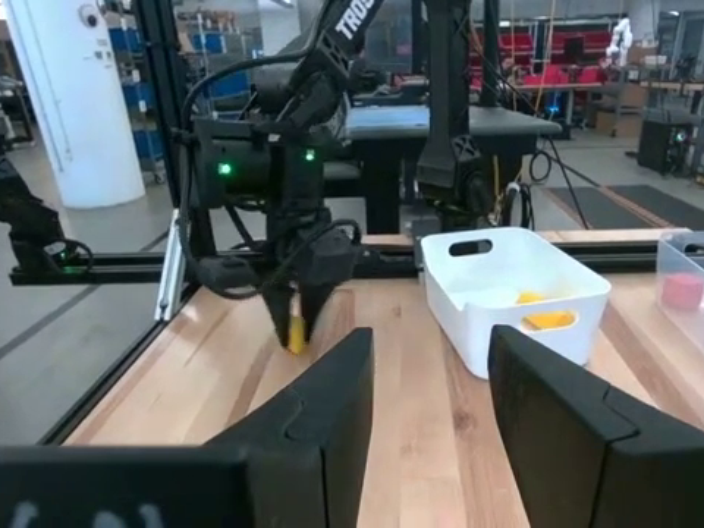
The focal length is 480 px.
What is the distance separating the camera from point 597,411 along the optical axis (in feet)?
0.207

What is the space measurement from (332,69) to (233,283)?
0.692 feet

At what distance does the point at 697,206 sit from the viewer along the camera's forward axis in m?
3.293

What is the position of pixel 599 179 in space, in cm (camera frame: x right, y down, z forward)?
(223.5, -76.1, 411.3)

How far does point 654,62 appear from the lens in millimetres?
4430

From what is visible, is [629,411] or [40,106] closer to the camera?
[629,411]

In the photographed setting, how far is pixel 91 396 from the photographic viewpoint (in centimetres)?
45.8

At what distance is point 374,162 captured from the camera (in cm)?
101.7

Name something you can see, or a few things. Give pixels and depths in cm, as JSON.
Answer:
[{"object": "yellow block", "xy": [295, 330], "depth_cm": 49.6}]

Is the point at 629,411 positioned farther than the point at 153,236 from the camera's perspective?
No

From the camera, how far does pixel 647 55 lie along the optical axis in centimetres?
447.6

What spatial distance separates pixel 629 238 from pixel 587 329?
1.210ft

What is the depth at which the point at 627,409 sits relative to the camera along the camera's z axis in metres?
0.063

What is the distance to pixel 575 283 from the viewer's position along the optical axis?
0.461m

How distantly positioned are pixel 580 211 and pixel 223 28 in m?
4.300

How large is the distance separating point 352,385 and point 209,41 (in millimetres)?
6046

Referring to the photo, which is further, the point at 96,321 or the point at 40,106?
the point at 40,106

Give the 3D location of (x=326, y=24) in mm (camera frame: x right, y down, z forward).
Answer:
(-22, -218, 433)
